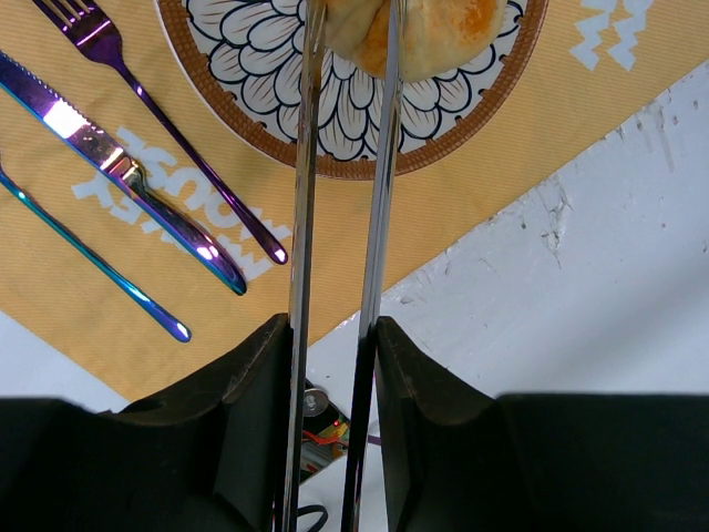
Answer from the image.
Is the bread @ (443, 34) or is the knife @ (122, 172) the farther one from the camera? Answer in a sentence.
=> That's the knife.
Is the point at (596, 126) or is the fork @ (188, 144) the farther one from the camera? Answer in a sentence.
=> That's the point at (596, 126).
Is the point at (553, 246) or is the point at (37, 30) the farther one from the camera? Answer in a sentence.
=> That's the point at (553, 246).
